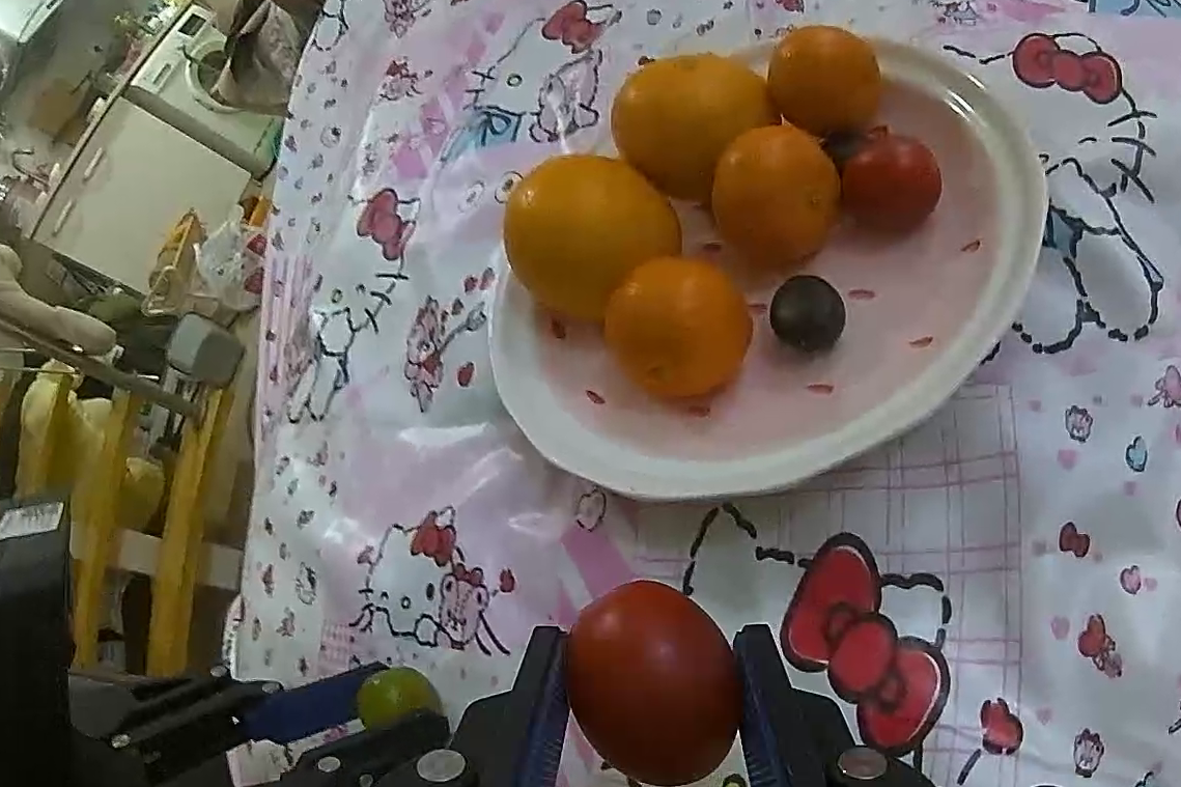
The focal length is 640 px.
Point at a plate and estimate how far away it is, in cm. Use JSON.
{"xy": [933, 297], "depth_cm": 17.1}
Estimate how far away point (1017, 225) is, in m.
0.144
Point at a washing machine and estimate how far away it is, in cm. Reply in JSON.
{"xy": [172, 81], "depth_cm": 158.7}
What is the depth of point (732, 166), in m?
0.181
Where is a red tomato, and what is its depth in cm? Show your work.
Location: (651, 675)
Endpoints: (580, 725), (729, 645)
Size in the image = sqrt((729 - 580)**2 + (725 - 645)**2) = 169 px
Real size ~ 3.0 cm
Distance from the camera = focal length * real size / size in the image = 640 * 3.0 / 169 = 11.4 cm
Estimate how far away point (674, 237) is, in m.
0.206
